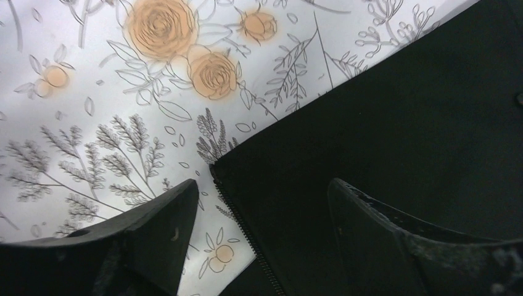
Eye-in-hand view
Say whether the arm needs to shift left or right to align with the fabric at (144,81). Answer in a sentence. To reach the fabric at (144,81), the hand has to go left.
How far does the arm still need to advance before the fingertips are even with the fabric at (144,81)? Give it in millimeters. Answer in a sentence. The fingertips would come level with the fabric at (144,81) after a forward move of 46 mm.
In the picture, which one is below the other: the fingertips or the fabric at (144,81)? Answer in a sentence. The fingertips appear below the fabric at (144,81) in the picture.
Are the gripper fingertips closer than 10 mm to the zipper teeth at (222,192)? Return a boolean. False
